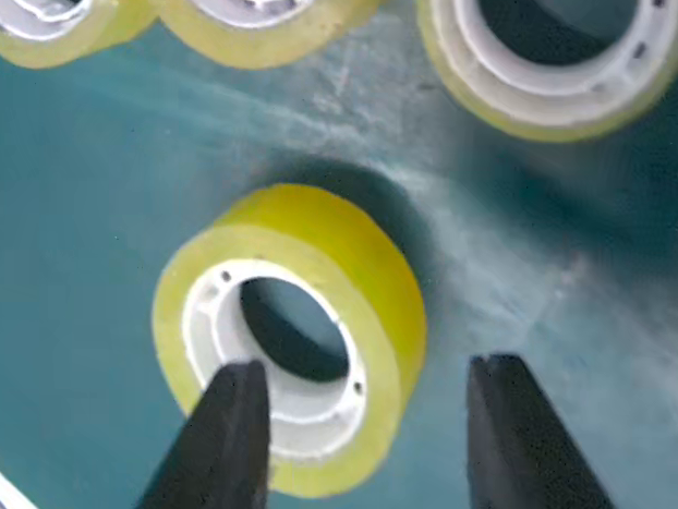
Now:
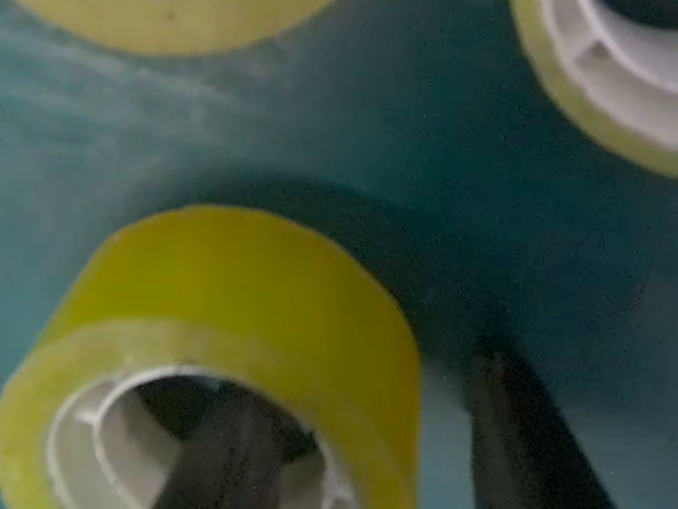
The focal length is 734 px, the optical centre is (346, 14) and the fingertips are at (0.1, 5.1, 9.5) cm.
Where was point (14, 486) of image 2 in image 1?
[165, 346]
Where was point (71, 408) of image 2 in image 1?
[187, 297]
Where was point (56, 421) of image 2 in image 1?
[178, 305]
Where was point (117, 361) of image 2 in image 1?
[232, 258]
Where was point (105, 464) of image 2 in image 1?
[216, 341]
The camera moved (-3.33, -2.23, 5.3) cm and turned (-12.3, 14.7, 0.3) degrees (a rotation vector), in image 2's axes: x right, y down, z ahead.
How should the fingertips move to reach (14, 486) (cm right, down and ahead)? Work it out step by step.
In image 1: (165, 346)
Lens distortion: small
With the camera's turn undone = (165, 346) rotated by (12.3, -14.7, -0.3) degrees = (-30, 194)
Shift in y = 194 - 486 = -292 px
Pixels from centre = 194 - 14 = 180 px
Depth = (focal length * move down - pixels from centre * move ahead) / shift = (734 * (-2.23) - 180 * 5.3) / (-292) = (-1636.82 - 954) / (-292) = -2590.82 / (-292) = 8.9 cm
Right of the camera ~ -4.0 cm
Down from the camera ~ 5.3 cm
From the fingertips = (right, down, depth) - fingertips = (-4.0, 5.3, 8.9) - (0.1, 5.1, 9.5) = (-4.1, 0.2, -0.6) cm
Between the fingers? maybe
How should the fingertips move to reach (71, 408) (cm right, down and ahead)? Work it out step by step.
In image 1: (187, 297)
Lens distortion: small
With the camera's turn undone = (187, 297) rotated by (12.3, -14.7, -0.3) degrees = (-9, 145)
Shift in y = 145 - 408 = -263 px
Pixels from centre = 145 - 14 = 131 px
Depth = (focal length * move down - pixels from centre * move ahead) / shift = (734 * (-2.23) - 131 * 5.3) / (-263) = (-1636.82 - 694.3) / (-263) = -2331.12 / (-263) = 8.9 cm
Right of the camera ~ -3.3 cm
Down from the camera ~ 4.4 cm
From the fingertips = (right, down, depth) - fingertips = (-3.3, 4.4, 8.9) - (0.1, 5.1, 9.5) = (-3.4, -0.7, -0.6) cm
Between the fingers? maybe
